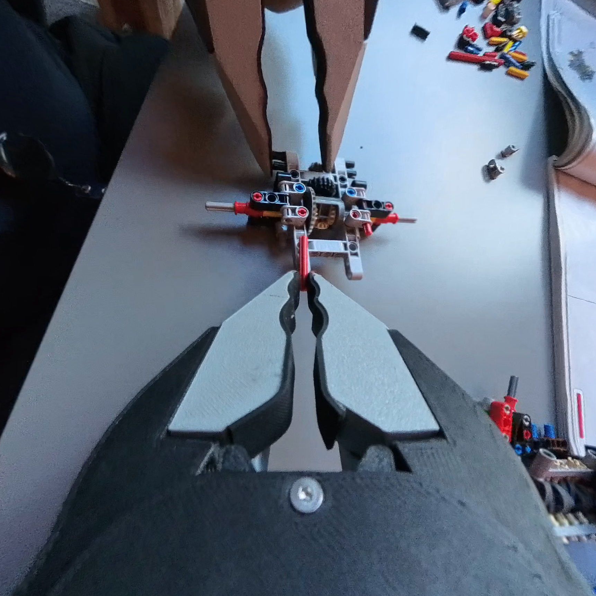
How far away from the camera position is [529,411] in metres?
0.197

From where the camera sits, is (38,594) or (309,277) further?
(309,277)

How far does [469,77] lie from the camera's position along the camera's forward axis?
0.262 meters

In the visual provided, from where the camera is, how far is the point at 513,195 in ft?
0.794

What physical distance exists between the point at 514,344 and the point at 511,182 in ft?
0.475

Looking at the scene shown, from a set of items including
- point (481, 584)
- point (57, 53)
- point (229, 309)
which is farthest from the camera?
point (57, 53)

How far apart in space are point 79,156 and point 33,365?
0.163 m

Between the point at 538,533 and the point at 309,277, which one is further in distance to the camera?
the point at 309,277

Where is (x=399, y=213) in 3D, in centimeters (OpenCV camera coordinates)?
(7.6, -6.2, 20.8)

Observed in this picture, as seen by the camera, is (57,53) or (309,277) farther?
(57,53)

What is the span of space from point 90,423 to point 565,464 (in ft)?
0.840

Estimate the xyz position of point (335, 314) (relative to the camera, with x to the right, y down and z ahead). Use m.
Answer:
(0.014, 0.006, 0.102)

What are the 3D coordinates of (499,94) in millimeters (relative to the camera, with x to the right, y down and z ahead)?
(194, -196, 268)

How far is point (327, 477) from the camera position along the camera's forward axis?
2.03 inches

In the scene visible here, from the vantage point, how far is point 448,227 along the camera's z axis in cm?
21.6

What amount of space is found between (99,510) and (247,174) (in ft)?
0.588

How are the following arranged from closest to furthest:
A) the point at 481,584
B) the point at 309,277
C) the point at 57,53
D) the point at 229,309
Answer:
the point at 481,584
the point at 309,277
the point at 229,309
the point at 57,53

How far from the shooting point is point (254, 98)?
14.8cm

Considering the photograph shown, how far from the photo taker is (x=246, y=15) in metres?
0.130

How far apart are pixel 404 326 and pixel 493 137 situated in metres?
0.206

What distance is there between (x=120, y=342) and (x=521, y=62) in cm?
43.7

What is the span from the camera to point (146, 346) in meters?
0.148

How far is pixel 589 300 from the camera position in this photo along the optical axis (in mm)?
228
